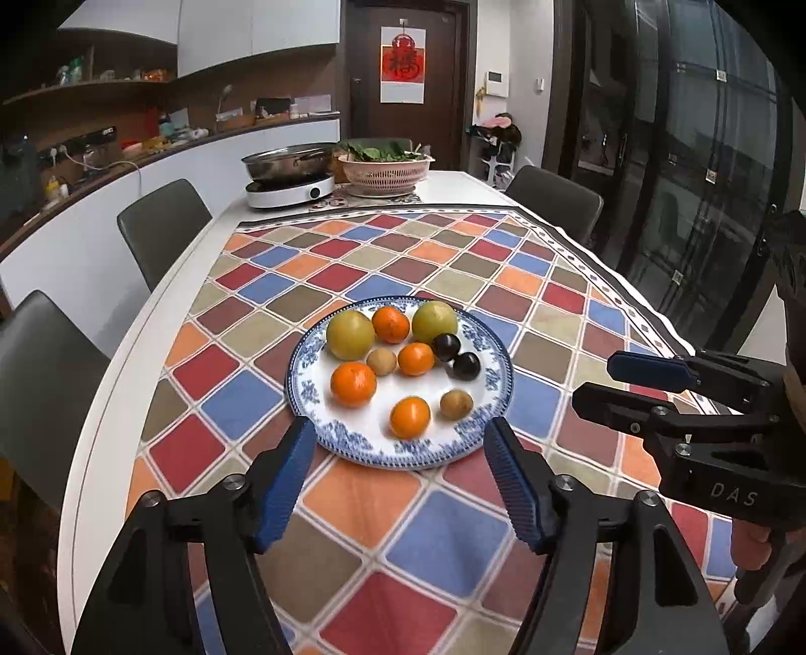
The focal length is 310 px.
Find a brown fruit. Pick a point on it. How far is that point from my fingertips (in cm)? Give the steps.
Where the fingertips would meet: at (399, 423), depth ≈ 13.1 cm
Brown fruit: at (456, 404), depth ≈ 25.0 cm
Ahead = object depth - fingertip depth = 25.0 - 13.1 = 11.9 cm
Right of the fingertips ≈ 4.7 cm
Down from the fingertips ≈ 1.6 cm
Total distance = sqrt(ahead^2 + right^2 + down^2) = sqrt(11.9^2 + 4.7^2 + 1.6^2) = 12.9 cm
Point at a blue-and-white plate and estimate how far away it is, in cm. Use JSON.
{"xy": [496, 398], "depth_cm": 26.6}
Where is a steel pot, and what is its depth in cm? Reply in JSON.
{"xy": [290, 177], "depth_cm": 65.7}
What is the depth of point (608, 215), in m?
1.321
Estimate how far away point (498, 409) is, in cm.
25.5
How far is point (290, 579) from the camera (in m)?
0.157
